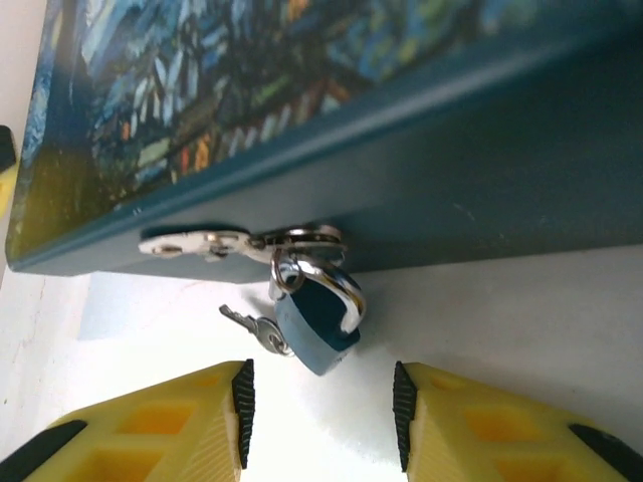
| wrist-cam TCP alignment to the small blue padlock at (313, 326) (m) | 0.003 to the left, 0.013 up |
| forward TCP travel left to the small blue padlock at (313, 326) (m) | 0.005 |
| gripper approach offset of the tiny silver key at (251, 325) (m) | 0.042 |
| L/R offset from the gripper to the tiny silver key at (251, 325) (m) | 0.026 to the left |
